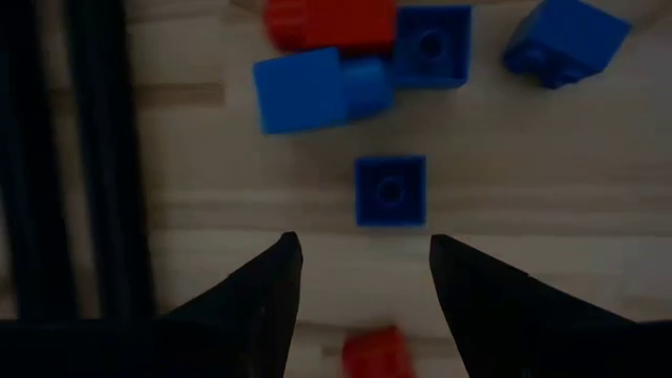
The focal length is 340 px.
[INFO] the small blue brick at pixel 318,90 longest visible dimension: 5.7 cm
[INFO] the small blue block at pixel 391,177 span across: 3.1 cm
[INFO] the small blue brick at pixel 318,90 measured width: 3.2 cm
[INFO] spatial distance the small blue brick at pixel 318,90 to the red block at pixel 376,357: 13.3 cm
